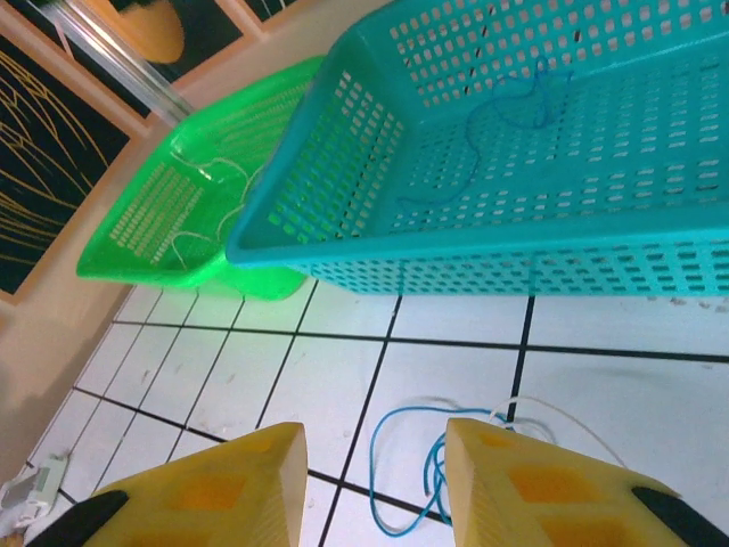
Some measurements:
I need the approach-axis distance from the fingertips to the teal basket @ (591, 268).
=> 0.118 m along the approach axis.
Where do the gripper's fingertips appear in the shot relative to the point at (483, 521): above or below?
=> In the shot, the gripper's fingertips are above the point at (483, 521).
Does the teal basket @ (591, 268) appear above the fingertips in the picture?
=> Yes.
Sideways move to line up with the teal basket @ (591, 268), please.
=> It comes to 0.102 m to the right.
